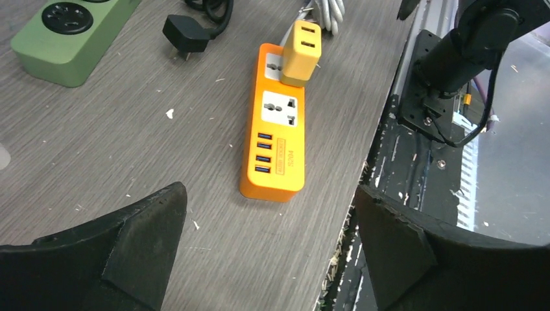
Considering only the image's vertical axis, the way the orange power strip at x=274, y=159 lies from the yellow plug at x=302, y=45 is down.
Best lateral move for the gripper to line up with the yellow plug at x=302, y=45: right.
